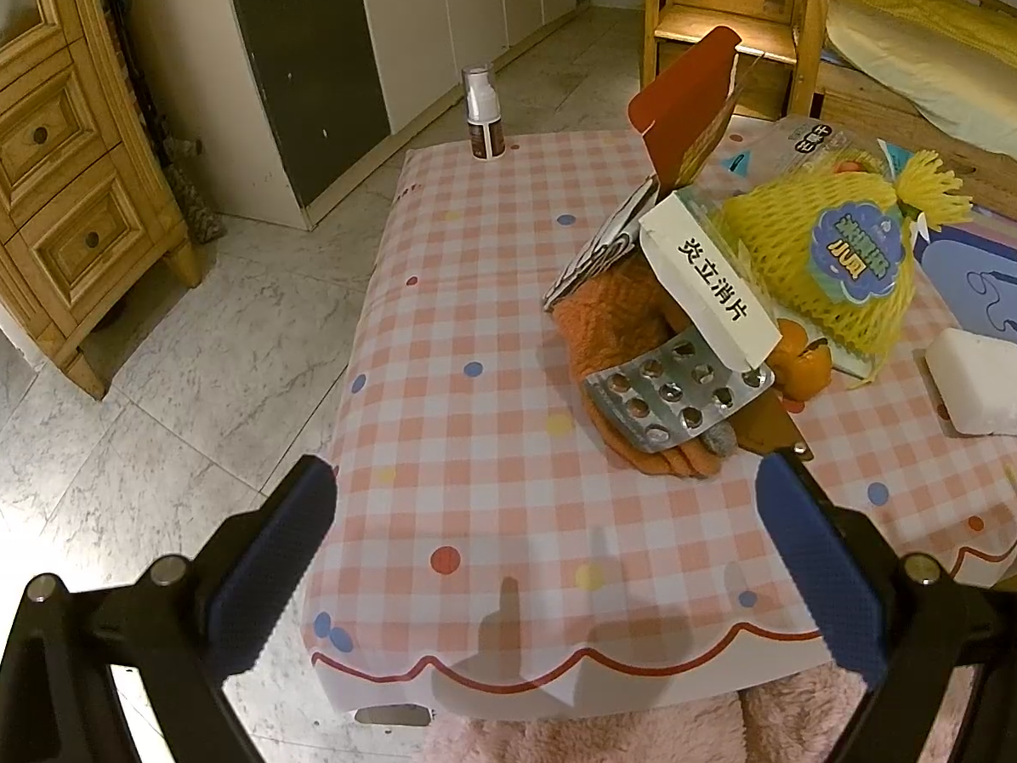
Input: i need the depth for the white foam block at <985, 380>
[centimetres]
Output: Its depth is about 24.1 cm.
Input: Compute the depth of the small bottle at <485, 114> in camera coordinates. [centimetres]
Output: It's about 46.9 cm away.
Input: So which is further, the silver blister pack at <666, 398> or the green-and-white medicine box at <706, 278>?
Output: That's the silver blister pack.
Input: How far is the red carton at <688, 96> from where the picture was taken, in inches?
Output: Roughly 7.7 in from the viewpoint.
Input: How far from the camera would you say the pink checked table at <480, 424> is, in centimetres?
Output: Estimated at 29.0 cm.
